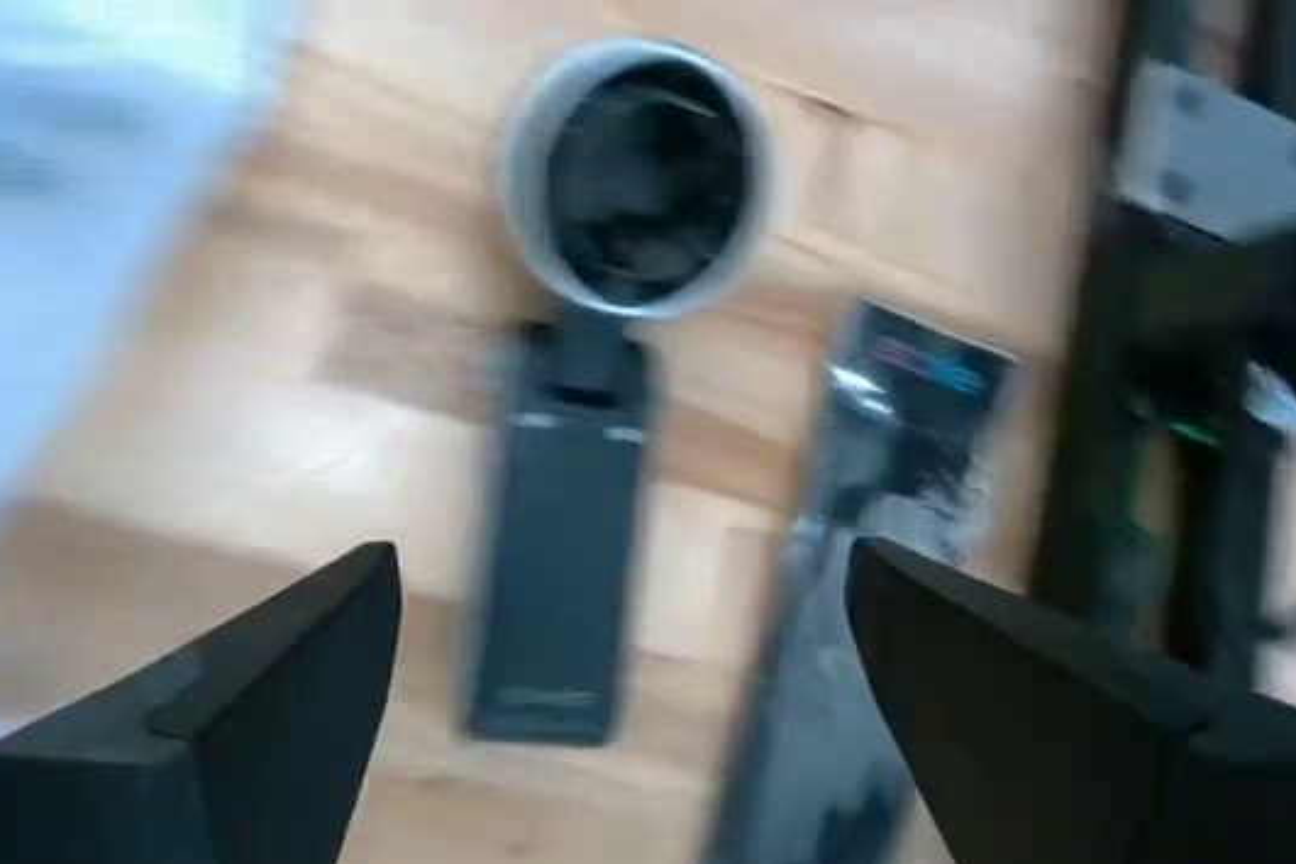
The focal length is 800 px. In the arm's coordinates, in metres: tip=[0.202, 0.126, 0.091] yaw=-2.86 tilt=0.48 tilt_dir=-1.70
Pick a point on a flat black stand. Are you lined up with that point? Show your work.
Flat black stand: at (562, 586)
Going straight down, the gripper lands at: (528, 544)
Gap right in the picture ≈ 0.009 m
Gap up in the picture ≈ -0.010 m
Picture right, in the arm's axes = (cos(yaw), sin(yaw)) = (cos(-2.86), sin(-2.86)) = (-0.961, -0.278)
Picture up, in the arm's axes = (-sin(yaw), cos(yaw)) = (0.278, -0.961)
Move = gap right × picture right + gap up × picture up = 0.009 × (-0.961, -0.278) + (-0.010) × (0.278, -0.961) = (-0.011, 0.007) m
Target = tip + move = (0.202, 0.126) + (-0.011, 0.007) = (0.191, 0.133) m
Length of the move = √((-0.011)² + 0.007²) = 0.013 m
Lined up (within 0.02 m)? 0.013 < 0.02, so yes
